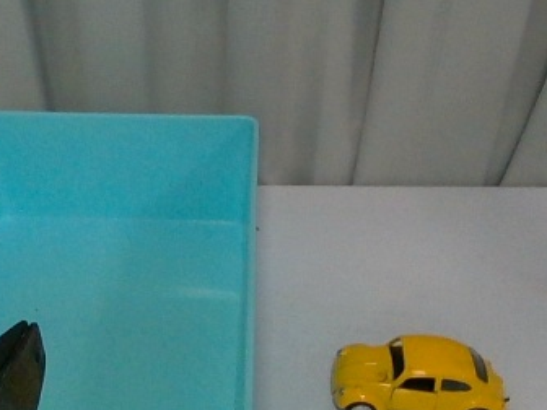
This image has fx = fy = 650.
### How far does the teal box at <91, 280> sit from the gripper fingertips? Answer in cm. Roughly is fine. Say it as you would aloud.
forty-three centimetres

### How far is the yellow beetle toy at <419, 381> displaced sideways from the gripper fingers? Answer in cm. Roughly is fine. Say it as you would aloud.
right by ten centimetres

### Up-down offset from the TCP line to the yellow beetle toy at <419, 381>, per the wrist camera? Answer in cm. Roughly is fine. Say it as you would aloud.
down by twenty-two centimetres

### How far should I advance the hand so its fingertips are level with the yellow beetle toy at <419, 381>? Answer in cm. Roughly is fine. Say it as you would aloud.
twenty centimetres

